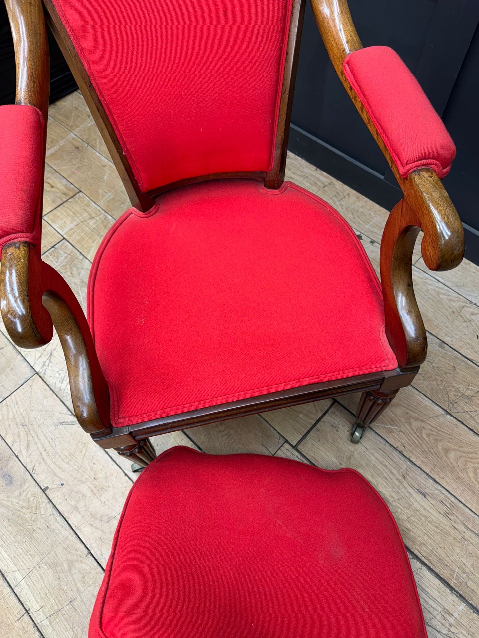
How wide is the padded red armrest seen at (399, 110), for grasping purposes? I need it in cm. Leave out the unit.
Answer: 8.4
i need the depth for the wooden chair leg seen at (370, 410)
I need it in cm. Leave out the unit.
Answer: 114.2
How much distance separates the camera from the padded red armrest seen at (399, 110)? I need it in cm. Leave out the unit.
Answer: 81.6
Estimate, in the real 3D scene, the distance from the padded red armrest seen at (399, 110) to the wooden chair leg seen at (370, 410). I need it in cm. Leave out the unit.
Answer: 58.7
